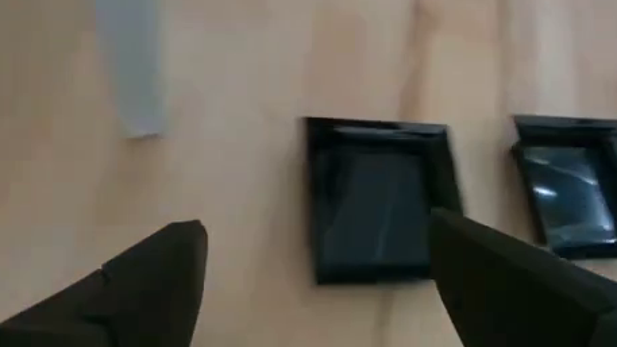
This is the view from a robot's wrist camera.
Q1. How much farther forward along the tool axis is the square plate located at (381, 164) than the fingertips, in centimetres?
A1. Still 7cm.

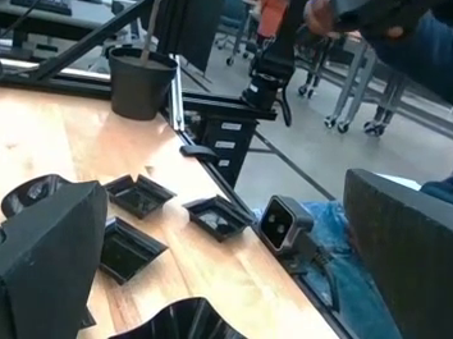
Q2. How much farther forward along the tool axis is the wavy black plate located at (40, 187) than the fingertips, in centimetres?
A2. Still 25cm.

